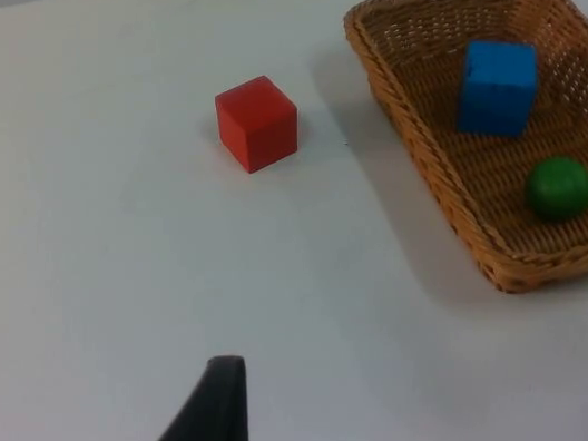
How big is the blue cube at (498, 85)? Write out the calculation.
Actual span ≈ 7.1 cm
Edges: (493, 135), (504, 42)
Apparent span = √((504 − 493)² + (135 − 42)²) = 94 px
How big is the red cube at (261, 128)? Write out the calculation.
Actual span ≈ 6.6 cm
Edges: (241, 84), (276, 160)
Apparent span = √((276 − 241)² + (160 − 84)²) = 84 px
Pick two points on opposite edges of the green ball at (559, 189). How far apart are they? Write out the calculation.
Actual span ≈ 4.3 cm
Edges: (559, 157), (559, 219)
Apparent span = 219 − 157 = 62 px
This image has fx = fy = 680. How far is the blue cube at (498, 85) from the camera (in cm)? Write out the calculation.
Distance = focal length × actual span ÷ apparent span = 680 × 7.1 ÷ 94 = 51.4 cm
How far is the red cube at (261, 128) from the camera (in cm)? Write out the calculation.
Distance = focal length × actual span ÷ apparent span = 680 × 6.6 ÷ 84 = 53.4 cm
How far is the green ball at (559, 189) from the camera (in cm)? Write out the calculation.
Distance = focal length × actual span ÷ apparent span = 680 × 4.3 ÷ 62 = 47.2 cm
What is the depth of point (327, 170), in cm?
54.6
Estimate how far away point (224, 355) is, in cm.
44.1
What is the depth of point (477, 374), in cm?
42.6
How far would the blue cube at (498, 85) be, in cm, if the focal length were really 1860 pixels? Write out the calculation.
Distance = focal length × actual span ÷ apparent span = 1860 × 7.1 ÷ 94 = 140.5 cm
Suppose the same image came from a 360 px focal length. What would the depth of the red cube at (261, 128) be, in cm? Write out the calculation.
Distance = focal length × actual span ÷ apparent span = 360 × 6.6 ÷ 84 = 28.3 cm
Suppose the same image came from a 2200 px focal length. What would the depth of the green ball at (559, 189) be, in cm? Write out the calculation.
Distance = focal length × actual span ÷ apparent span = 2200 × 4.3 ÷ 62 = 152.6 cm
